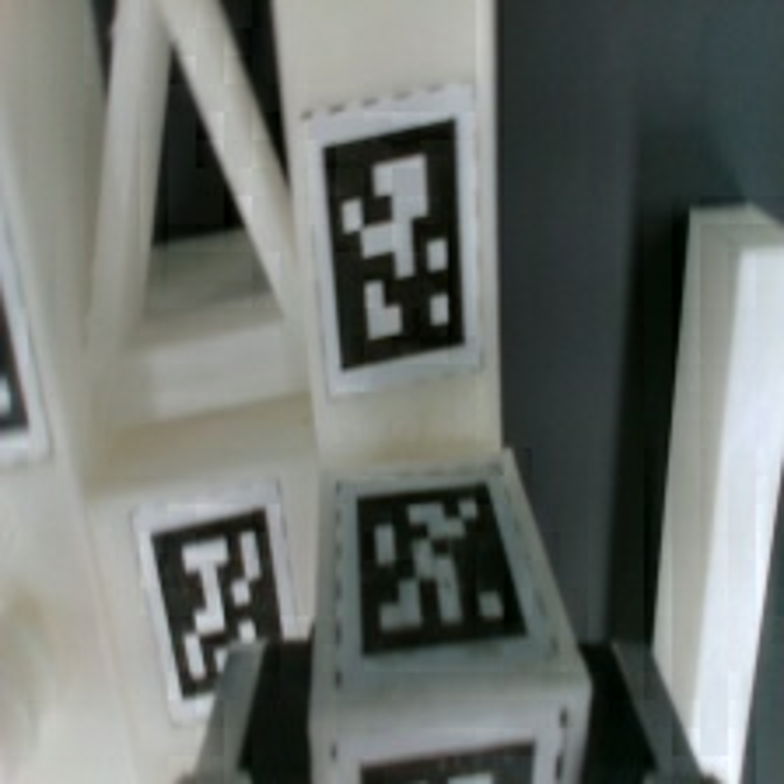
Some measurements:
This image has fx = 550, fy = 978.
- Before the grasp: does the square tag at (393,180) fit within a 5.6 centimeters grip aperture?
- Yes
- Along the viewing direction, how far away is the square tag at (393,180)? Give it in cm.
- 11.4 centimeters
